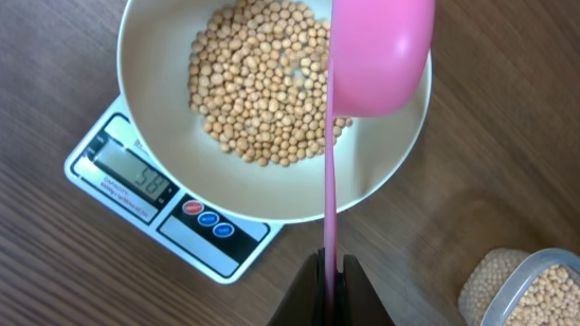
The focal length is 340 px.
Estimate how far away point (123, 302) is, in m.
0.267
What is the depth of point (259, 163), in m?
0.238
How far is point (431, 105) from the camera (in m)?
0.317
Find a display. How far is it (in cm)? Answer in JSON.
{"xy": [115, 157], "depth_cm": 24.5}
